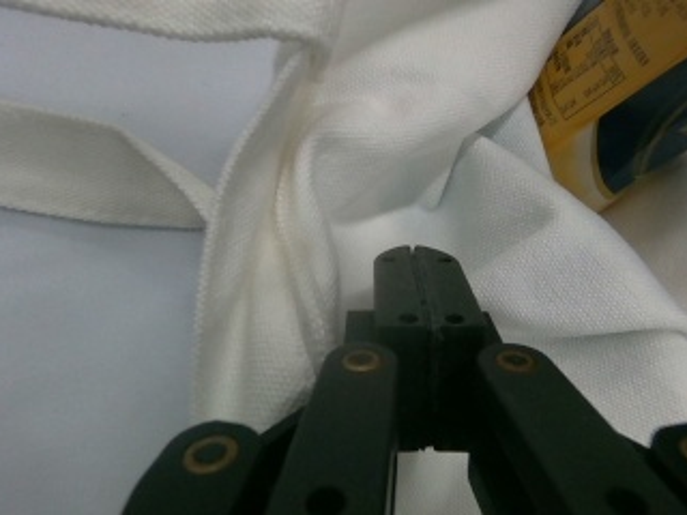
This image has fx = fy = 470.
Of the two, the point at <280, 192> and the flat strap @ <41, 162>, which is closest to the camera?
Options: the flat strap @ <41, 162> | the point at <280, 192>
the point at <280, 192>
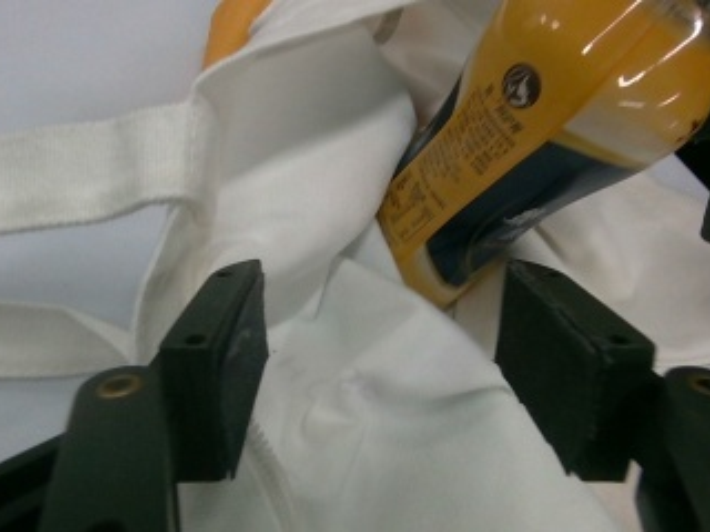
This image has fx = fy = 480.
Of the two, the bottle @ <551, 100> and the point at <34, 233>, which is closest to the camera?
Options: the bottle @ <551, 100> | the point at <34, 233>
the bottle @ <551, 100>
